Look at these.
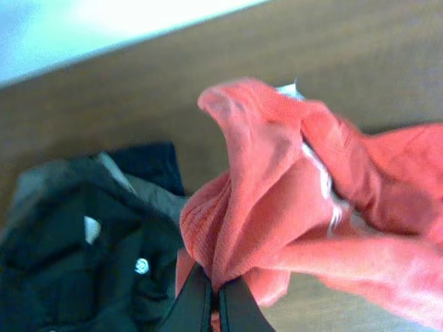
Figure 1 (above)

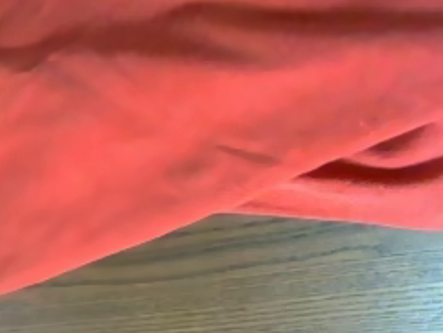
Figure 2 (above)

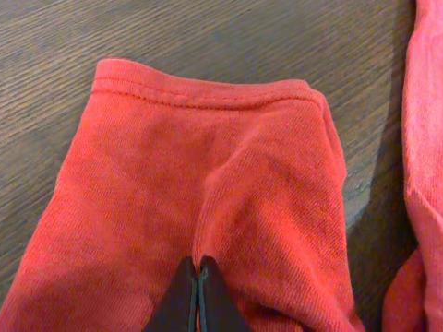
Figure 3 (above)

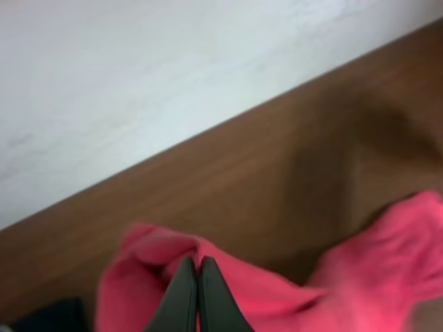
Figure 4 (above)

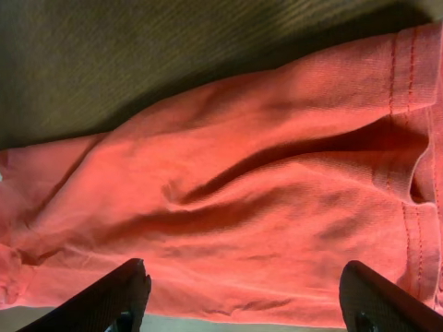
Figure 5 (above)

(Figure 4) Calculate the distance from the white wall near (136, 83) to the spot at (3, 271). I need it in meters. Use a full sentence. The white wall near (136, 83) and the spot at (3, 271) sit about 0.410 meters from each other.
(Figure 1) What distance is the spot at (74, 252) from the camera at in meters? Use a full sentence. The spot at (74, 252) appears at a camera distance of 0.353 meters.
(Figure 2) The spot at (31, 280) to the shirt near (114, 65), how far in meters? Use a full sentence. The actual distance between the spot at (31, 280) and the shirt near (114, 65) is close to 0.113 meters.
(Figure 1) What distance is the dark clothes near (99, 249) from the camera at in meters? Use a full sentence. The estimated depth of the dark clothes near (99, 249) from the camera is 0.367 meters.
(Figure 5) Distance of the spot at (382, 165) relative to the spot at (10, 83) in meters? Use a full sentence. As the crow flies, the spot at (10, 83) to the spot at (382, 165) is 0.278 meters.
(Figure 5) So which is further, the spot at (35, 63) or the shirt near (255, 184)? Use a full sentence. Of the two, the spot at (35, 63) and the shirt near (255, 184), the farther is the spot at (35, 63).
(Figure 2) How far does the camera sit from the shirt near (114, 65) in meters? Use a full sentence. Seen from the camera, the shirt near (114, 65) lies at a depth of 0.252 meters.
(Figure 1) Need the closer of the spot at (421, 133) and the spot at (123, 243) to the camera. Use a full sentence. Comparing the spot at (421, 133) with the spot at (123, 243), the nearer to the camera is the spot at (123, 243).
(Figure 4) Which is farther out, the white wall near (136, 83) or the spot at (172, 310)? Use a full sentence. For the white wall near (136, 83) versus the spot at (172, 310), the deeper object is the white wall near (136, 83).
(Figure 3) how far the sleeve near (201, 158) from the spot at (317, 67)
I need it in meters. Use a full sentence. Measured in 3D, the distance from the sleeve near (201, 158) to the spot at (317, 67) is 0.080 meters.
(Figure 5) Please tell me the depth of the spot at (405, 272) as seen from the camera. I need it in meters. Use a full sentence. The range from the camera to the spot at (405, 272) is 0.155 meters.
